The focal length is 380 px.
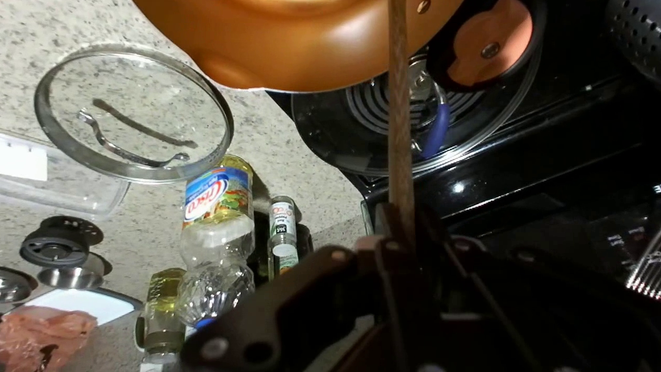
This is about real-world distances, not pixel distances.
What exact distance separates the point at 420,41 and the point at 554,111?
356 millimetres

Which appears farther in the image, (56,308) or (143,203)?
(56,308)

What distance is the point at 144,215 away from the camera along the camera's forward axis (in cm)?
69.7

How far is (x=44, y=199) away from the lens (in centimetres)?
62.7

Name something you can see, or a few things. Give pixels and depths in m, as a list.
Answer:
- blue handle (437, 128): 0.410 m

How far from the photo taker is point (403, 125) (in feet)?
0.557

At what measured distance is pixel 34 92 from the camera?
0.472m

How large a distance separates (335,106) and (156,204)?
38.8 cm

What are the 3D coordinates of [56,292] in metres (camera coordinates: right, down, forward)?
(-0.605, 0.235, 0.856)

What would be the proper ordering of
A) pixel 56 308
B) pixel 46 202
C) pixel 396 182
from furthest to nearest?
pixel 56 308 → pixel 46 202 → pixel 396 182

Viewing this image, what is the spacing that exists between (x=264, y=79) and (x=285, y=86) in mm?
16

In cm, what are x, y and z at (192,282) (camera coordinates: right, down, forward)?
(-17.8, 12.5, 49.6)

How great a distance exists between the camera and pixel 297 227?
0.773 meters

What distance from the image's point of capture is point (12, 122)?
503mm

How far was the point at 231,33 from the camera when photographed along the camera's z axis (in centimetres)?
30.7

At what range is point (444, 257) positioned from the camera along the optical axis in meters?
0.127

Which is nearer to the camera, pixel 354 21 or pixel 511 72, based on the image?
pixel 511 72

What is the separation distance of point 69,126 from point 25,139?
0.066 m
